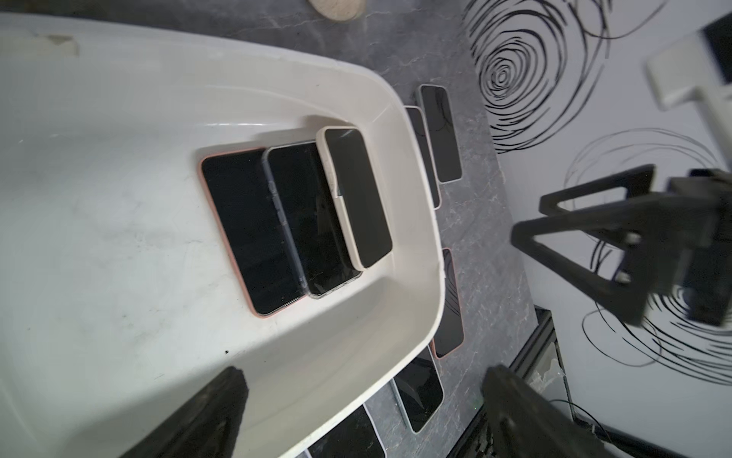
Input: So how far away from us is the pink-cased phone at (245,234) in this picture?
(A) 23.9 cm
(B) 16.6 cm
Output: A
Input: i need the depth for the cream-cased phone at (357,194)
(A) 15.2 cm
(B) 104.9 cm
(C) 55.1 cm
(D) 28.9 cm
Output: D
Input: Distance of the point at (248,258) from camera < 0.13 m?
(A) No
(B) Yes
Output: A
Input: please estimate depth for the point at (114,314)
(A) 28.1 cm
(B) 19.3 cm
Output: B
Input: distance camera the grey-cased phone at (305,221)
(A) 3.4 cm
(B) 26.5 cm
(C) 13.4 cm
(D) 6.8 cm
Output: B
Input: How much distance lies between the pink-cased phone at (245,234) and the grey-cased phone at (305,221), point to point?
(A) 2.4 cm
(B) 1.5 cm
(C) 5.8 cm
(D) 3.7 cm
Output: C
